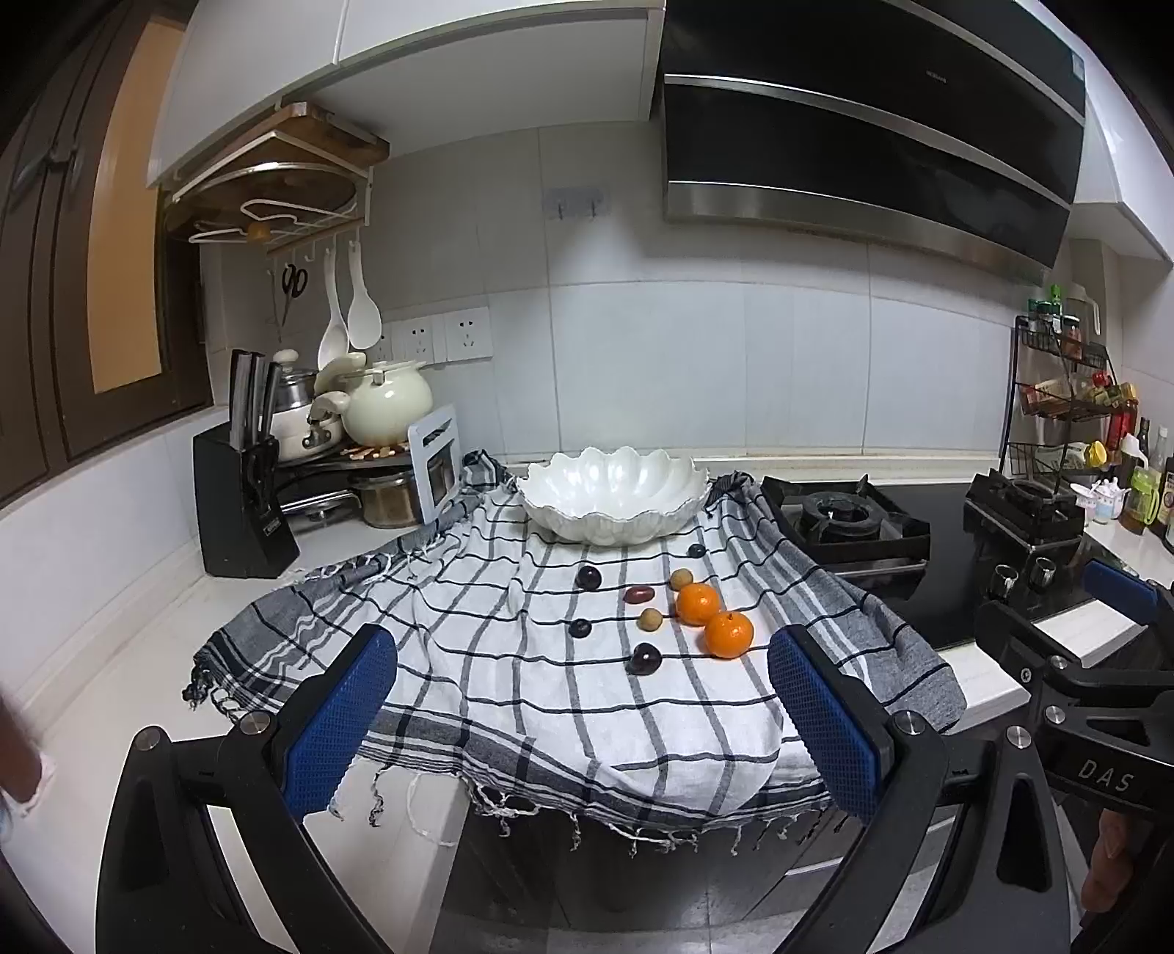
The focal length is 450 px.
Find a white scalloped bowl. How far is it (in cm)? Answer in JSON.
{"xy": [621, 498], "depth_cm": 73.0}
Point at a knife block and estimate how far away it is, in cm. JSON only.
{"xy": [246, 538], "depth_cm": 51.9}
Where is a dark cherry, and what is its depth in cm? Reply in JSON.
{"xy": [646, 657], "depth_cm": 37.5}
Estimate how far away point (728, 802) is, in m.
0.278
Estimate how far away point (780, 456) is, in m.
0.783
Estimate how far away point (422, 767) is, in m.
0.285
